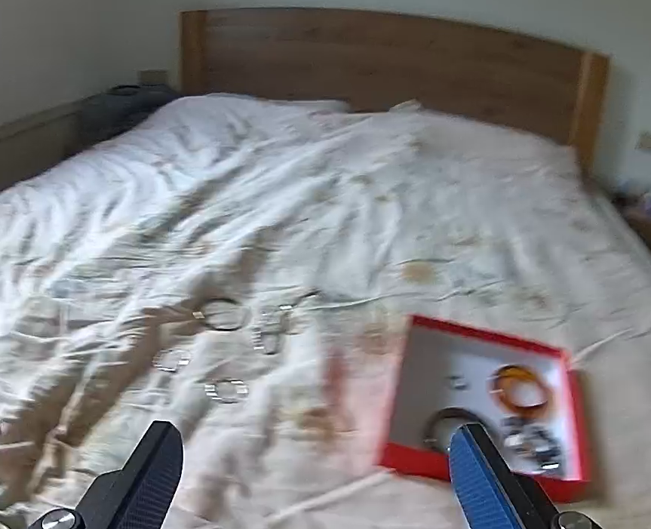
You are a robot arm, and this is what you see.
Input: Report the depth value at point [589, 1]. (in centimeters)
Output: That's 151.6cm.
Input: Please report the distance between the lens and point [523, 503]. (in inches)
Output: Roughly 3.4in from the viewpoint.
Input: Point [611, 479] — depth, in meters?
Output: Somewhere near 0.378m.
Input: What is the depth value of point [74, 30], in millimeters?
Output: The depth is 1732mm.
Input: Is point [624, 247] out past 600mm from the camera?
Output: Yes
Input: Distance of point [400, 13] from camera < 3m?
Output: Yes
